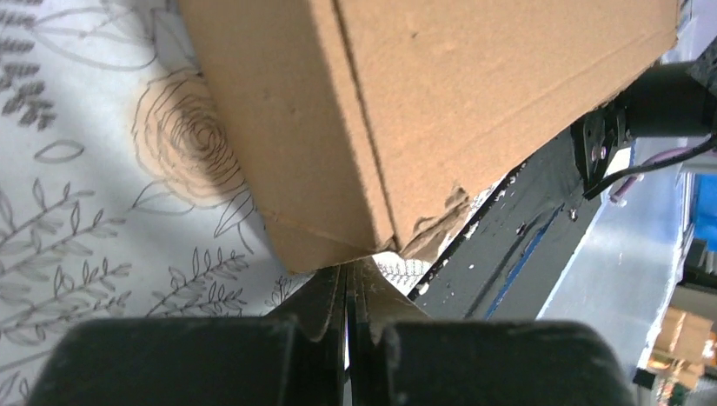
Q: What's the depth of the box @ [474, 91] in this frame?
[a] 4.0 inches
[b] 16.7 inches
[c] 8.1 inches
A: a
Q: Depth to point [340, 95], please.
[a] 2.0 inches
[b] 6.7 inches
[c] 4.5 inches
[d] 3.0 inches
A: d
Q: How far is the box @ [474, 91] located from point [255, 30]?
[a] 2.3 inches
[b] 8.2 inches
[c] 3.5 inches
[d] 5.3 inches
A: a
Q: depth of point [255, 30]
[a] 0.5 inches
[b] 1.7 inches
[c] 0.9 inches
[d] 3.3 inches
A: d
Q: Point [8, 263]: more than 2 inches from the lens or not?
[a] Yes
[b] No
A: a
Q: How far off is point [517, 236] from point [257, 61]?
[a] 15.4 inches
[b] 8.6 inches
[c] 4.8 inches
[d] 2.7 inches
A: b
Q: Check which of point [257, 61] and point [517, 236] is farther from the camera.
[a] point [517, 236]
[b] point [257, 61]
A: a
